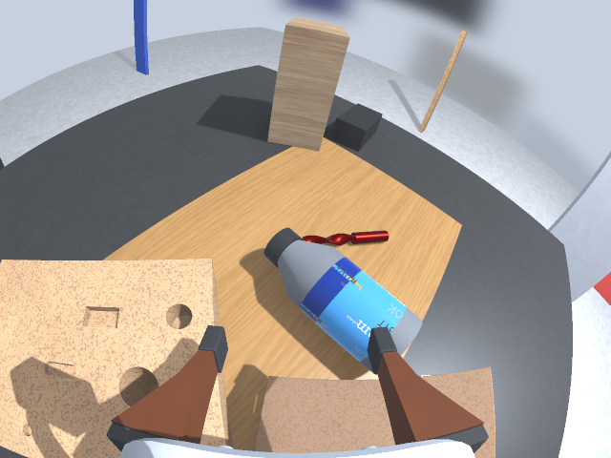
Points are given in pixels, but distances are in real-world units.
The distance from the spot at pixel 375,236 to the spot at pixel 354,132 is 0.178 metres.
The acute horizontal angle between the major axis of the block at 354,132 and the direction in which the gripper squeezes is 60°.
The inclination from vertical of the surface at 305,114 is 0°.
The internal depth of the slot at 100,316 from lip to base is 0.006 metres.
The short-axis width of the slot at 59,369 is 0.008 metres.
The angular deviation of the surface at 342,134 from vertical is 0°.
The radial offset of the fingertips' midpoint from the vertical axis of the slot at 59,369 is 0.136 metres.
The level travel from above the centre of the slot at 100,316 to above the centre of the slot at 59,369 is 0.043 metres.
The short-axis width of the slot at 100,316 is 0.013 metres.
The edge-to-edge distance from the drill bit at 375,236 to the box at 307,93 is 0.148 metres.
